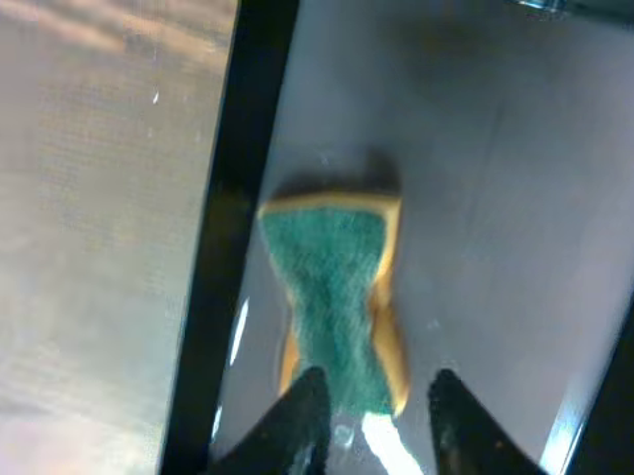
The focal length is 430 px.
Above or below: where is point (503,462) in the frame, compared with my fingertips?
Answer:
below
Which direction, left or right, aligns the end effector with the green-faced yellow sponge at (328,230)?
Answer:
left
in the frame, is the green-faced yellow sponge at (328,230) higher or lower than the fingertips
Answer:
higher
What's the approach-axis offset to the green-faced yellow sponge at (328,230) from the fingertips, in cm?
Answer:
~7.5 cm
